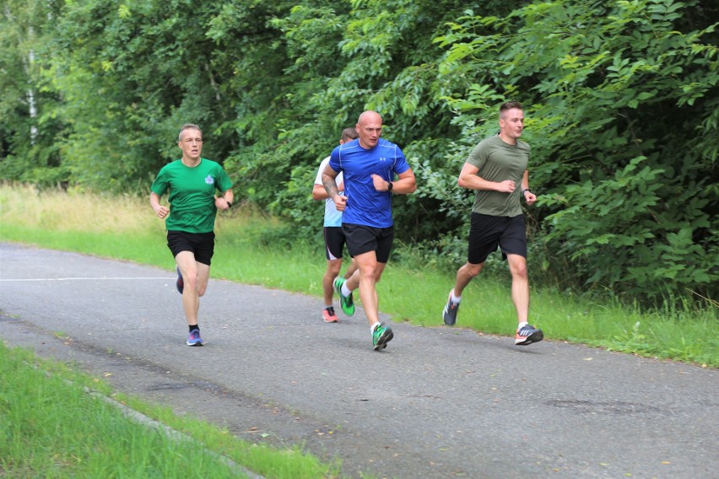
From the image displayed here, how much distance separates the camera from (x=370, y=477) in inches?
355

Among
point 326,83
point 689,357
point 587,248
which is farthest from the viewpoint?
point 326,83

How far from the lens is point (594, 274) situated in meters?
20.9

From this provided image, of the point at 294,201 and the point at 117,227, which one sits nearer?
the point at 294,201

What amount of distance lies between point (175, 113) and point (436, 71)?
78.2ft

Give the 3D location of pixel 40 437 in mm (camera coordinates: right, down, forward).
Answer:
(-1630, 1010, 9953)

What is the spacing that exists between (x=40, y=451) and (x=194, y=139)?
7.17 metres

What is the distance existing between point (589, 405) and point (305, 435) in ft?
6.99

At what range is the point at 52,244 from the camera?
41062 millimetres

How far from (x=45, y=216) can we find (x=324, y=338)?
36090mm

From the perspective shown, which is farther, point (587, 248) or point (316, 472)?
point (587, 248)

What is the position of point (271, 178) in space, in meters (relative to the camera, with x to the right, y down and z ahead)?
(-1.80, -1.25, 39.72)

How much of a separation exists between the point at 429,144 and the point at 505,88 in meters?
5.06

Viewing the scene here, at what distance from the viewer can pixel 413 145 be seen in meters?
26.4

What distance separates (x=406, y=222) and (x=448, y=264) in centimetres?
527

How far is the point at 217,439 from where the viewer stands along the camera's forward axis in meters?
9.95

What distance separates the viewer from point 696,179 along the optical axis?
19.5 m

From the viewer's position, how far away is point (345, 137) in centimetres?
1886

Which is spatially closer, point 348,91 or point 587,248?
point 587,248

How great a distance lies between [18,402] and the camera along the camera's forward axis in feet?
35.9

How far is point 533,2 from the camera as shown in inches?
800

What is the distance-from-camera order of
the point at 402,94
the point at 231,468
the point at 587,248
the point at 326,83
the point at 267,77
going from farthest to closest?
the point at 267,77, the point at 326,83, the point at 402,94, the point at 587,248, the point at 231,468

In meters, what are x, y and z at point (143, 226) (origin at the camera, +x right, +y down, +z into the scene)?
(-5.03, -0.30, 45.34)
